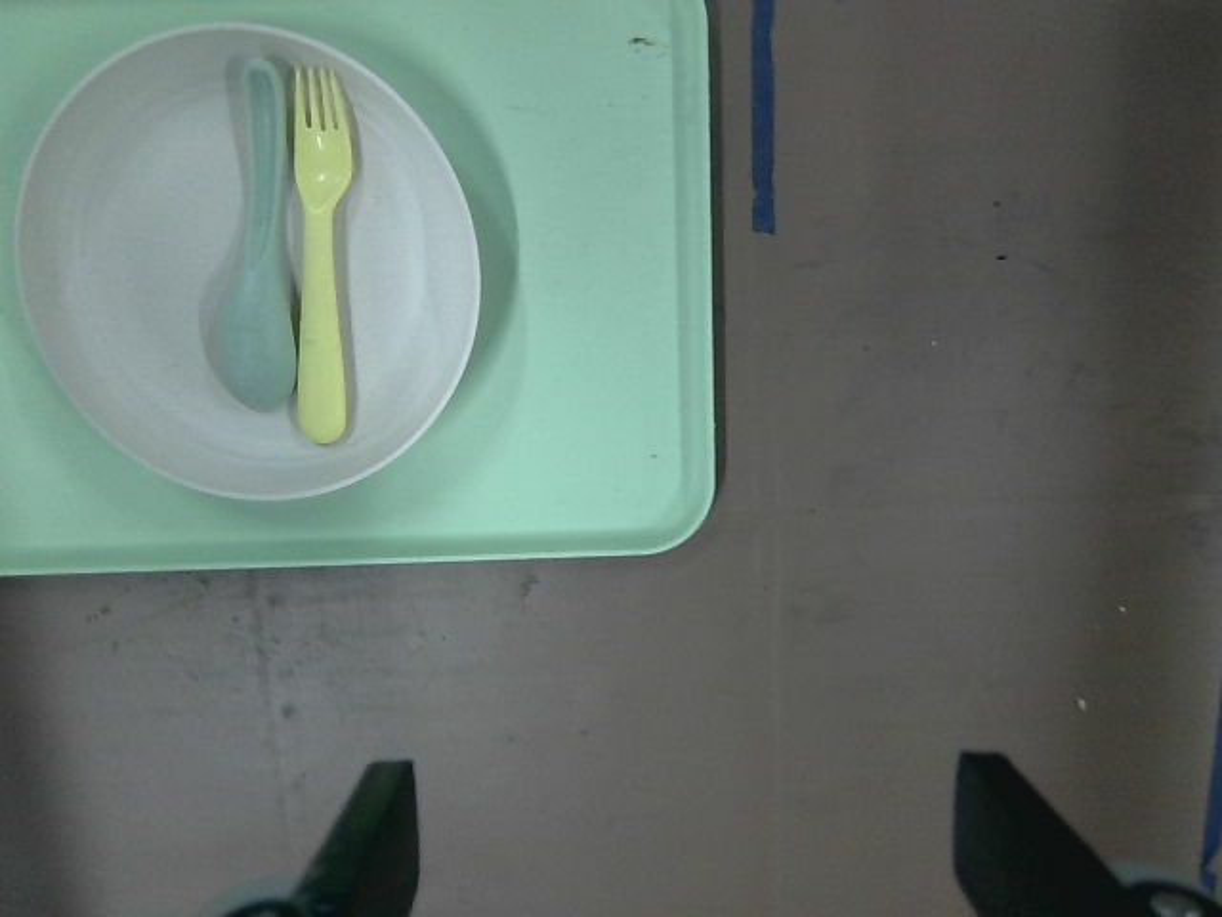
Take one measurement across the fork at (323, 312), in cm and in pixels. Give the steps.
Actual size ≈ 16.1 cm
Edge pixels: (323, 69), (323, 444)
Size in the image = 444 - 69 = 375 px
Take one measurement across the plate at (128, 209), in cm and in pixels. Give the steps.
Actual size ≈ 19.5 cm
Edge pixels: (21, 294), (473, 229)
Size in the image = √((473 - 21)² + (294 - 229)²) = 457 px
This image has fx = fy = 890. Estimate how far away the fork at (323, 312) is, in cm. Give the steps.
Distance from the camera = focal length × actual size / size in the image = 890 × 16.1 / 375 = 38.2 cm
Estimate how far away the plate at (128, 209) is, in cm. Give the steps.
Distance from the camera = focal length × actual size / size in the image = 890 × 19.5 / 457 = 38.0 cm
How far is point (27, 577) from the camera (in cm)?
43.1
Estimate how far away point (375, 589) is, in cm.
43.4
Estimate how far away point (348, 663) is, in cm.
44.1
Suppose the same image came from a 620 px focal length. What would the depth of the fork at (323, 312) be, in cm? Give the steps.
Distance from the camera = focal length × actual size / size in the image = 620 × 16.1 / 375 = 26.6 cm
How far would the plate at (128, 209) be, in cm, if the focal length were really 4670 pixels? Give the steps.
Distance from the camera = focal length × actual size / size in the image = 4670 × 19.5 / 457 = 199.3 cm
